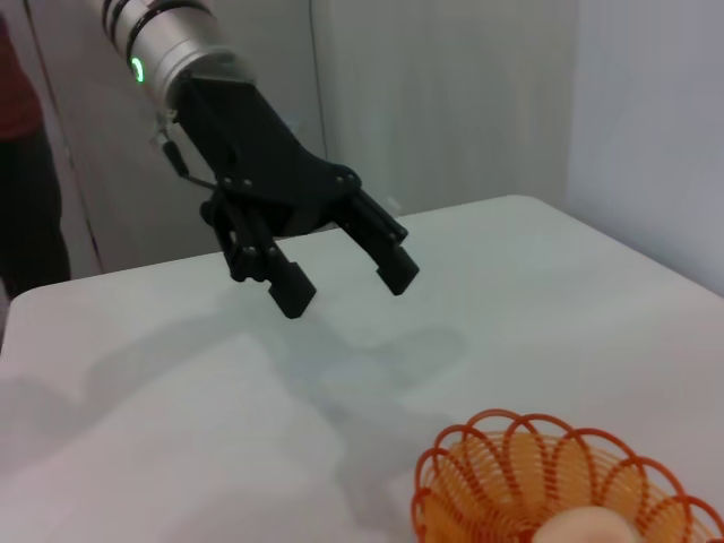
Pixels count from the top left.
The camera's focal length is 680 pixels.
### Which has the larger distance to the camera, the basket at (510,468) or the point at (78,295)?
the point at (78,295)

### Answer this for the image: the point at (493,398) closer to the camera than the point at (610,479)? Reply YES or NO.
NO

### Measure the basket at (510,468) to the point at (223,294), straight line.
about 0.370 metres

### Depth of the point at (576,343) from the viewer?
about 0.576 metres

### I'd like to know which is nearer the camera: the point at (63,28) or the point at (293,339).
the point at (293,339)

### need distance the point at (493,398) to the point at (610,479)
about 0.146 metres

### distance camera the point at (223,294)
about 0.674 metres

### Between the point at (63,28) and the point at (293,339), how far is it?
about 1.504 metres

